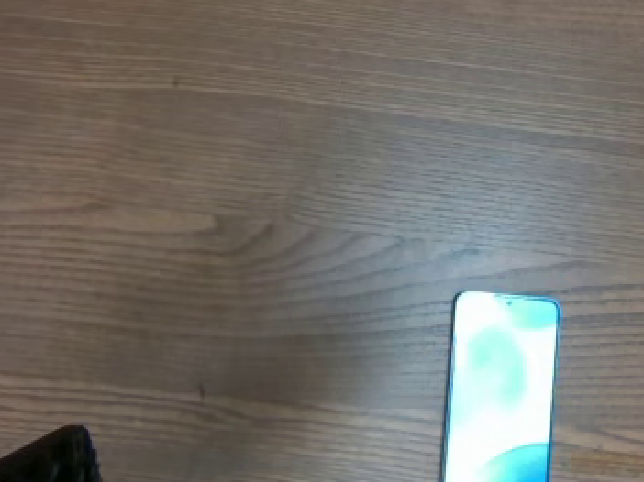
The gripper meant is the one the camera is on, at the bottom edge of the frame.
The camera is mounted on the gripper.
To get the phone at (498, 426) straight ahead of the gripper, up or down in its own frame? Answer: Down.
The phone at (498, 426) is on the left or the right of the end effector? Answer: Right.
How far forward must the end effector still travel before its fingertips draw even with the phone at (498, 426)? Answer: 0.250 m.
